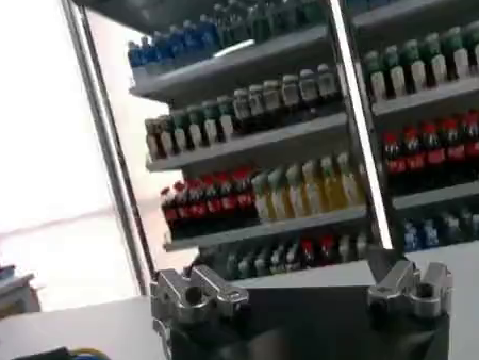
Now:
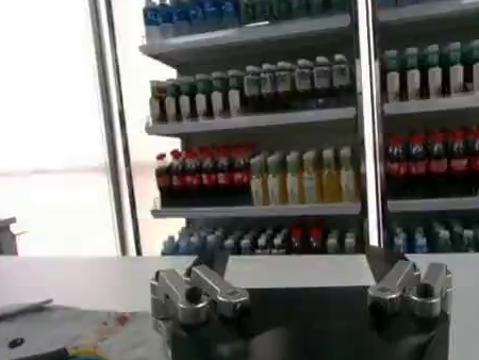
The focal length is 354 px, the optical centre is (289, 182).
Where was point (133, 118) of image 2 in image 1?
[133, 158]
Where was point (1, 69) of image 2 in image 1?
[2, 131]
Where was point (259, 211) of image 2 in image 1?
[268, 229]
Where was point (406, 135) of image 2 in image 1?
[400, 132]
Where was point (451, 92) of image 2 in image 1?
[437, 82]
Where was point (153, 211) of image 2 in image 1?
[165, 245]
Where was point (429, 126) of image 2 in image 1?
[421, 119]
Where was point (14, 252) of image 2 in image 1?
[37, 309]
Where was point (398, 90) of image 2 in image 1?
[384, 89]
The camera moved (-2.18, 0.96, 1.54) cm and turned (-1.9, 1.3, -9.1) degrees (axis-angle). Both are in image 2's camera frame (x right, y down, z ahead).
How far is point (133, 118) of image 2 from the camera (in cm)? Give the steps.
Match in image 1: (133, 158)
Lens distortion: small
With the camera's turn undone = (133, 158) rotated by (1.9, -1.3, 9.1) degrees = (130, 121)
Shift in x = 130 − 133 = -3 px, too small to triangulate
Depth ≈ 224.0 cm
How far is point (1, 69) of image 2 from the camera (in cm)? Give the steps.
Match in image 1: (2, 131)
Lens distortion: small
With the camera's turn undone = (2, 131) rotated by (1.9, -1.3, 9.1) degrees = (-1, 71)
Shift in x = -1 − 1 = -2 px, too small to triangulate
Depth ≈ 241.6 cm
